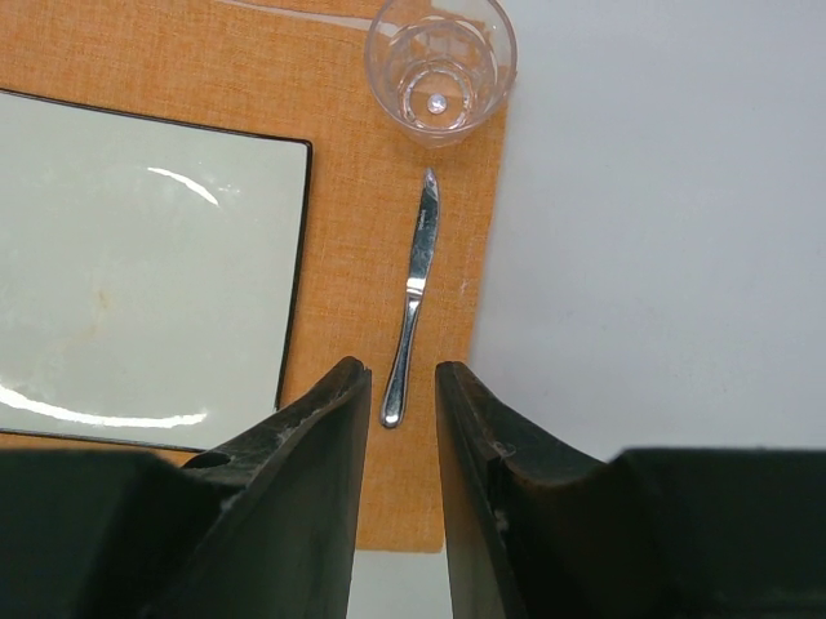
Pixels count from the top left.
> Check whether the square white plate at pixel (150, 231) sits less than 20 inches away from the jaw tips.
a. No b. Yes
b
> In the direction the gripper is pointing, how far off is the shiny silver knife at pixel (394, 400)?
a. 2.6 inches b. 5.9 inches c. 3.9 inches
c
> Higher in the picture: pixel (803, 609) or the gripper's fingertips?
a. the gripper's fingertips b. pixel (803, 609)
a
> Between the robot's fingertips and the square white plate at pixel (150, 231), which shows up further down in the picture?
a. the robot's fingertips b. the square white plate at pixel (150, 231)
a
